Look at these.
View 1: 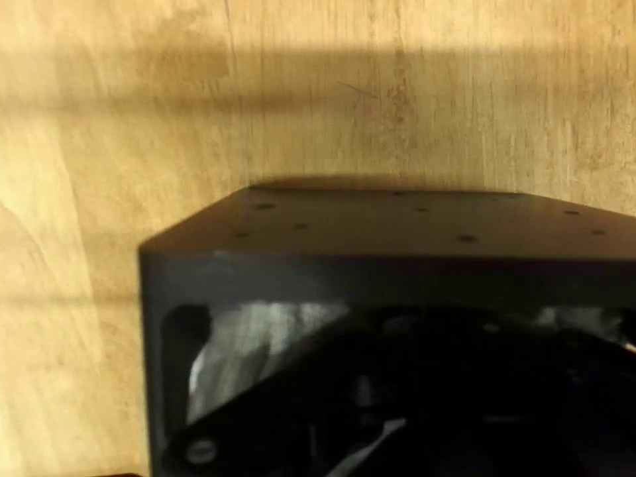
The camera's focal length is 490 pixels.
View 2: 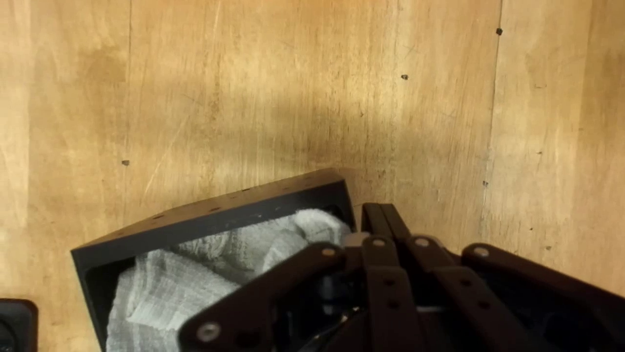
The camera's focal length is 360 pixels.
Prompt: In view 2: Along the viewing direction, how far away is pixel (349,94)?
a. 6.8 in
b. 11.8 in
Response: b. 11.8 in

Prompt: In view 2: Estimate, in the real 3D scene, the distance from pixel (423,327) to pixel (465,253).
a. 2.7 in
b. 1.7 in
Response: b. 1.7 in

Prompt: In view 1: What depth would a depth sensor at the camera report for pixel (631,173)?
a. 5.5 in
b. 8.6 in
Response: b. 8.6 in

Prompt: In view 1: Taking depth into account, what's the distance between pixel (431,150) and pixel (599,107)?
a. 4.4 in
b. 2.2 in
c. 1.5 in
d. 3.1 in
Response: d. 3.1 in

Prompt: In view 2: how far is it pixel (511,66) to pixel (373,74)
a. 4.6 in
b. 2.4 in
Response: a. 4.6 in

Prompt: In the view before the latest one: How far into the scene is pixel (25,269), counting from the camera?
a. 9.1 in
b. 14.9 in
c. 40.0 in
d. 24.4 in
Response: a. 9.1 in

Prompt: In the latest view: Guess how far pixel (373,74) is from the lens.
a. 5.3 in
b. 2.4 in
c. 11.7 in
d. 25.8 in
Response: c. 11.7 in

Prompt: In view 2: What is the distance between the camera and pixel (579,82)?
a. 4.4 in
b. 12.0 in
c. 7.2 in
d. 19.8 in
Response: b. 12.0 in

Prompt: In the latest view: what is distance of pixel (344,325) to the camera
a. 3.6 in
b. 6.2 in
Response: a. 3.6 in

